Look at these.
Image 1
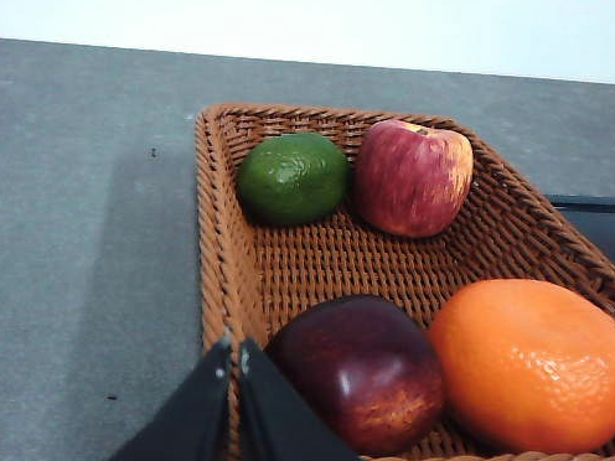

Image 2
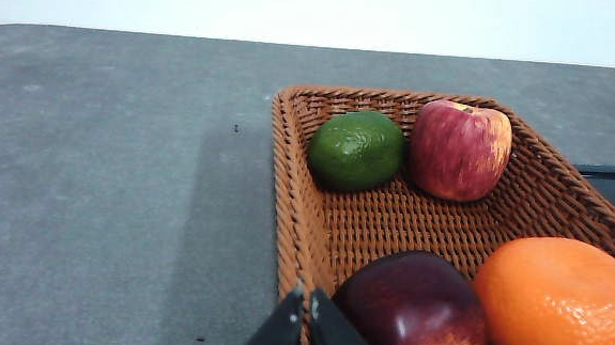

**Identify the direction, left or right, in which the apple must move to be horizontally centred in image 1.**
Left.

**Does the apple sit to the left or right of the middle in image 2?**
Right.

